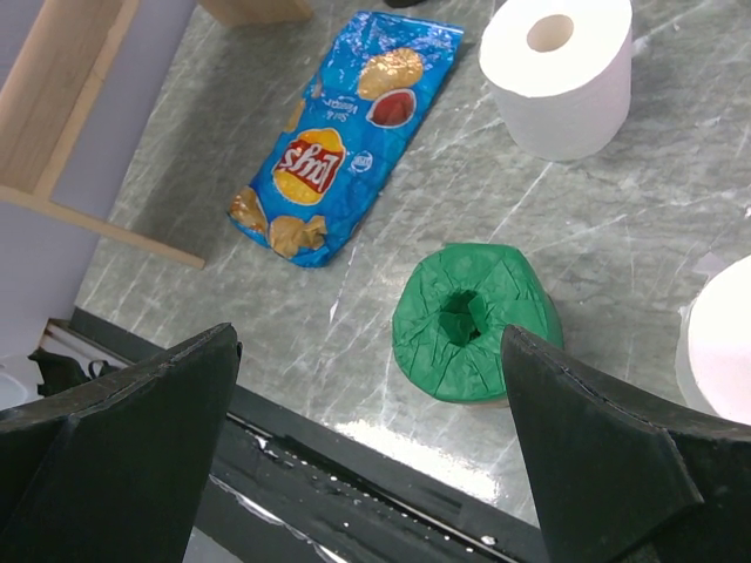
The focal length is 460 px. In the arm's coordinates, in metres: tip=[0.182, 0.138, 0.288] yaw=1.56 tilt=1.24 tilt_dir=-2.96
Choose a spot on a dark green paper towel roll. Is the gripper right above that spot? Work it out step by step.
Dark green paper towel roll: pixel (471, 290)
Where the gripper would land: (542, 395)
Error right in the image ~ -0.020 m
Error up in the image ~ 0.063 m
Image right, in the arm's axes = (cos(yaw), sin(yaw)) = (cos(1.56), sin(1.56)) = (0.011, 1.000)
Image up, in the arm's axes = (-sin(yaw), cos(yaw)) = (-1.000, 0.011)
Move = error right * image right + error up * image up = -0.020 * (0.011, 1.000) + 0.063 * (-1.000, 0.011) = (-0.063, -0.019) m
Target = tip + move = (0.182, 0.138) + (-0.063, -0.019) = (0.119, 0.119) m
Distance to move = sqrt((-0.063)**2 + (-0.019)**2) = 0.066 m
Lined up (within 0.02 m)? 0.066 >= 0.02, so no
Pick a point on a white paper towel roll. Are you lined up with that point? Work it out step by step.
White paper towel roll: pixel (554, 55)
Where the gripper would land: (542, 395)
Error right in the image ~ 0.052 m
Error up in the image ~ 0.240 m
Image right, in the arm's axes = (cos(yaw), sin(yaw)) = (cos(1.56), sin(1.56)) = (0.011, 1.000)
Image up, in the arm's axes = (-sin(yaw), cos(yaw)) = (-1.000, 0.011)
Move = error right * image right + error up * image up = 0.052 * (0.011, 1.000) + 0.240 * (-1.000, 0.011) = (-0.239, 0.055) m
Target = tip + move = (0.182, 0.138) + (-0.239, 0.055) = (-0.057, 0.193) m
Distance to move = sqrt((-0.239)**2 + 0.055**2) = 0.245 m
Lined up (within 0.02 m)? 0.245 >= 0.02, so no
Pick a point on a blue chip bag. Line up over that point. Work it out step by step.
Blue chip bag: pixel (358, 114)
Where the gripper would land: (542, 395)
Error right in the image ~ -0.167 m
Error up in the image ~ 0.315 m
Image right, in the arm's axes = (cos(yaw), sin(yaw)) = (cos(1.56), sin(1.56)) = (0.011, 1.000)
Image up, in the arm's axes = (-sin(yaw), cos(yaw)) = (-1.000, 0.011)
Move = error right * image right + error up * image up = -0.167 * (0.011, 1.000) + 0.315 * (-1.000, 0.011) = (-0.317, -0.164) m
Target = tip + move = (0.182, 0.138) + (-0.317, -0.164) = (-0.135, -0.026) m
Distance to move = sqrt((-0.317)**2 + (-0.164)**2) = 0.357 m
Lined up to begin with (within 0.02 m)? 0.357 >= 0.02, so no
